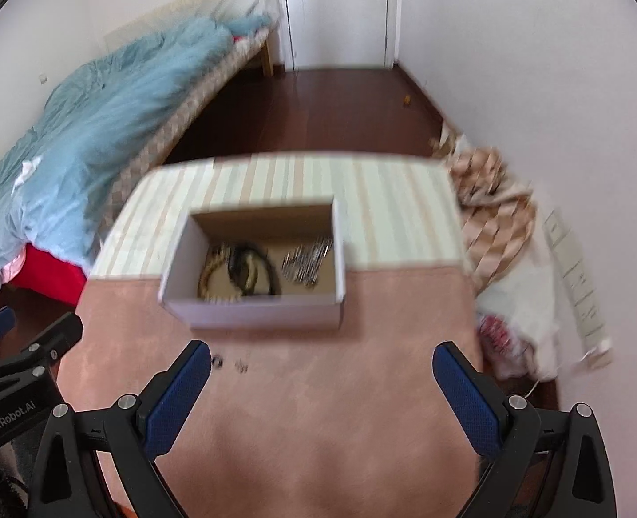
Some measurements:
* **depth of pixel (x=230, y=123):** 1.45 m.
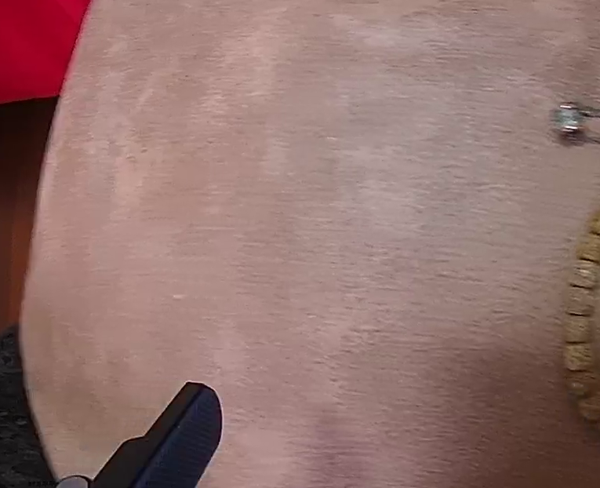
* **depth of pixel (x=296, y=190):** 0.17 m.
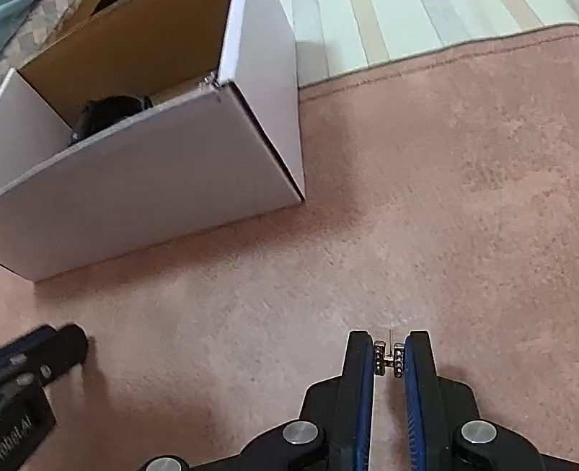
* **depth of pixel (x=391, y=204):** 0.17 m.
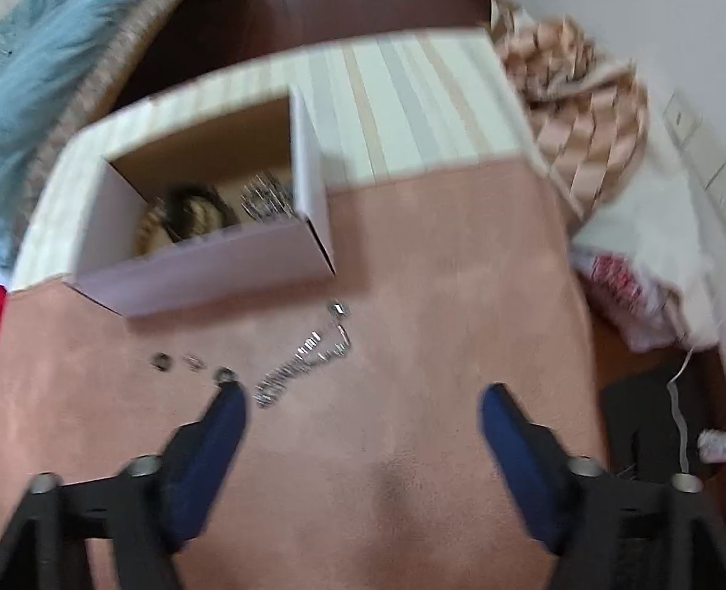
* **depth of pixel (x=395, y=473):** 0.20 m.
